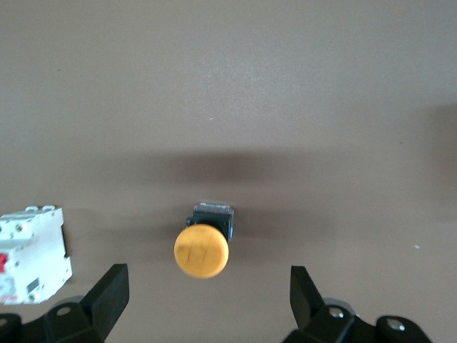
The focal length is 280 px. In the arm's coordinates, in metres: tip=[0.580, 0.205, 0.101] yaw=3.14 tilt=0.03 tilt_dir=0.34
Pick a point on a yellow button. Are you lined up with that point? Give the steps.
Yellow button: at (201, 246)
Where the gripper would land: (215, 251)
Error right in the image ≈ -0.011 m
Error up in the image ≈ 0.004 m
Image right, in the arm's axes = (cos(yaw), sin(yaw)) = (cos(3.14), sin(3.14)) = (-1.000, 0.002)
Image up, in the arm's axes = (-sin(yaw), cos(yaw)) = (-0.002, -1.000)
Move = error right × image right + error up × image up = -0.011 × (-1.000, 0.002) + 0.004 × (-0.002, -1.000) = (0.011, -0.004) m
Target = tip + move = (0.580, 0.205) + (0.011, -0.004) = (0.591, 0.201) m
Distance to move = √(0.011² + (-0.004)²) = 0.012 m
Lined up (within 0.02 m)? 0.012 < 0.02, so yes
